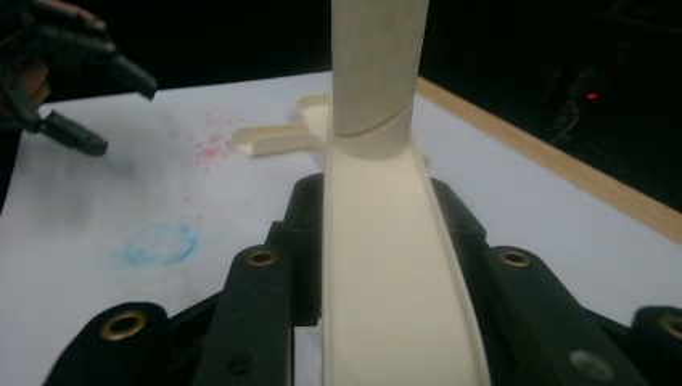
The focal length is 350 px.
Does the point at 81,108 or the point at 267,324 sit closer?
the point at 267,324

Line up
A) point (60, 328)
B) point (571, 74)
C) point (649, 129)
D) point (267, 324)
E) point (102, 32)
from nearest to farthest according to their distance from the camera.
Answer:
point (267, 324) → point (60, 328) → point (102, 32) → point (649, 129) → point (571, 74)

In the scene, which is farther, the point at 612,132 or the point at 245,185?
the point at 612,132

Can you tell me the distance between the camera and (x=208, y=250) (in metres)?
0.256

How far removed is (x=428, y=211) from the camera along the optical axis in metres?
0.085

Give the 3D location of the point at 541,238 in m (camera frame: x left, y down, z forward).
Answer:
(-0.172, 0.039, 0.297)

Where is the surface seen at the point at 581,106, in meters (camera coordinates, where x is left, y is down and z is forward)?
(-1.162, -0.413, 1.671)

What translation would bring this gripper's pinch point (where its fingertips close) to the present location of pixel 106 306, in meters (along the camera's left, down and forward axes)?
(0.153, 0.064, 0.102)

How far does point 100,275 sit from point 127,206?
7.3cm

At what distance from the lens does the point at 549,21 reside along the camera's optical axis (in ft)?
4.521

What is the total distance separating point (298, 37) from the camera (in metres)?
0.819

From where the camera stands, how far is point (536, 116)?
1.655m

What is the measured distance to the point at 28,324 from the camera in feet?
0.661

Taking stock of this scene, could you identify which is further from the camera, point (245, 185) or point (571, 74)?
point (571, 74)

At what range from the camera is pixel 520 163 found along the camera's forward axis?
1.302 feet

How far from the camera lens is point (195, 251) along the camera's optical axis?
0.835 ft

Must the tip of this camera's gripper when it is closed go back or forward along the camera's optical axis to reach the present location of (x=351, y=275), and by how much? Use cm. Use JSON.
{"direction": "back", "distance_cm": 3.9}

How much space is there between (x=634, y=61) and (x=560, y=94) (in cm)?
28.5

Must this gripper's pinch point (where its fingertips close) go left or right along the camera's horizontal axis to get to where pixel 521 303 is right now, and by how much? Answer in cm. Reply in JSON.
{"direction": "right", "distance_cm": 2.2}

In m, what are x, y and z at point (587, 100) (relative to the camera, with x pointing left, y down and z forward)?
(-1.184, -0.441, 1.659)

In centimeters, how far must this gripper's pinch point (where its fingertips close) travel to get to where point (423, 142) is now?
32.5

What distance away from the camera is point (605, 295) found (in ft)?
0.832

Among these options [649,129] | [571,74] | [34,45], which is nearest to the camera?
[34,45]

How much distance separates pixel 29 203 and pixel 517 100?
1704mm

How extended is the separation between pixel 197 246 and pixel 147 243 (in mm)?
37

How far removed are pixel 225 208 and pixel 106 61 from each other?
157 mm

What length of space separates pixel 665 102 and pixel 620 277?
160.7cm
